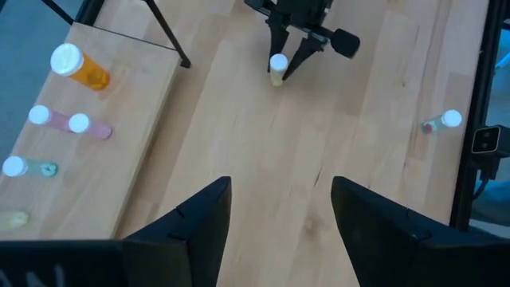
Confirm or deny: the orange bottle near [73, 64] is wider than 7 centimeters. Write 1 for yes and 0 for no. 0
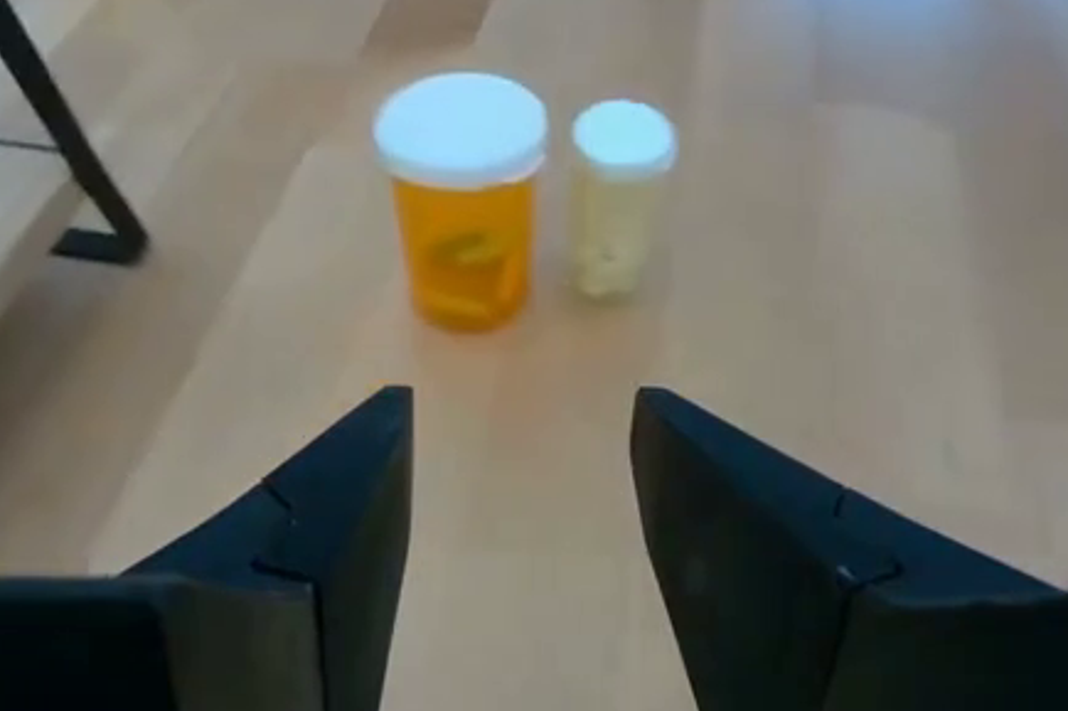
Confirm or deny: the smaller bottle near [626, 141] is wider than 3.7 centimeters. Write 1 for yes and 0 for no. 0
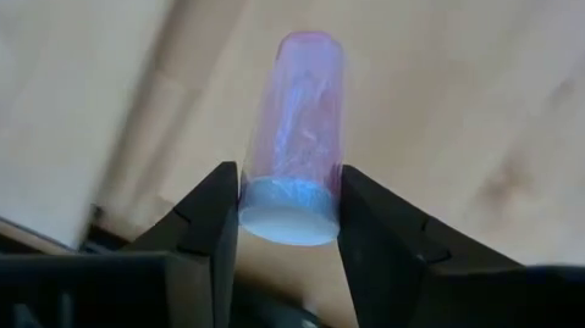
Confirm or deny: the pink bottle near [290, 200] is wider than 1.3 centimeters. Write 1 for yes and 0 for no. 1
